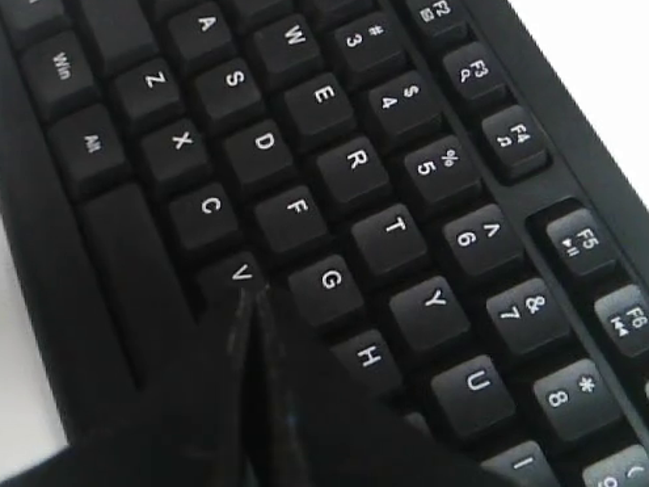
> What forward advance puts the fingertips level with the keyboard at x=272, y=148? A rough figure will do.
Approx. 5 centimetres
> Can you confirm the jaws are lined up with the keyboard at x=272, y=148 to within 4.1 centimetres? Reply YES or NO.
YES
